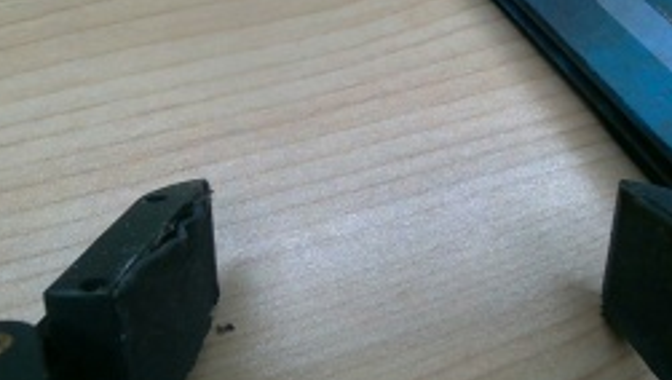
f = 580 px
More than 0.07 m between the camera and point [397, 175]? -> Yep
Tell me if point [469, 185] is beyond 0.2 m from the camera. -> Nope
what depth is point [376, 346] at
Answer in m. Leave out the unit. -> 0.100
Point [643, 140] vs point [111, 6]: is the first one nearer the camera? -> Yep
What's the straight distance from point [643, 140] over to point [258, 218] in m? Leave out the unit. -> 0.075
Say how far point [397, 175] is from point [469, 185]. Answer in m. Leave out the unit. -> 0.014
